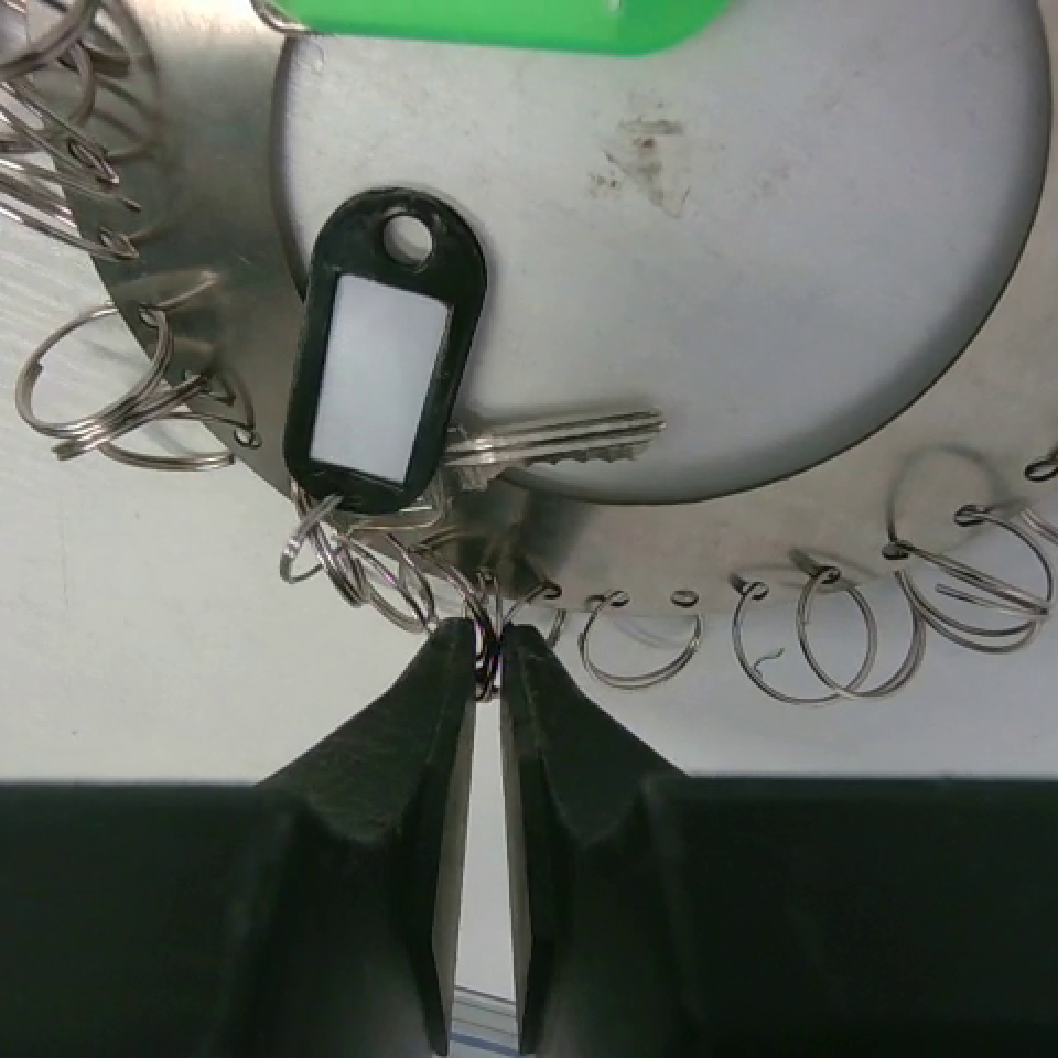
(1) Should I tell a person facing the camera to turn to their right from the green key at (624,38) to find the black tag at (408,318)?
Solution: Yes.
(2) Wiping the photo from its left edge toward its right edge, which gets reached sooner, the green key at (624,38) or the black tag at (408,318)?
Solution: The black tag.
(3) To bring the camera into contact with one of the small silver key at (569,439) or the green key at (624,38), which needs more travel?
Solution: The small silver key.
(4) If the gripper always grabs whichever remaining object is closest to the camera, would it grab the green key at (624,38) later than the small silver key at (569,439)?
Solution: No.
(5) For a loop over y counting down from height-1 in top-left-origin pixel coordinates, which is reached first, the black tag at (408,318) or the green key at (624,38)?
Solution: The black tag.
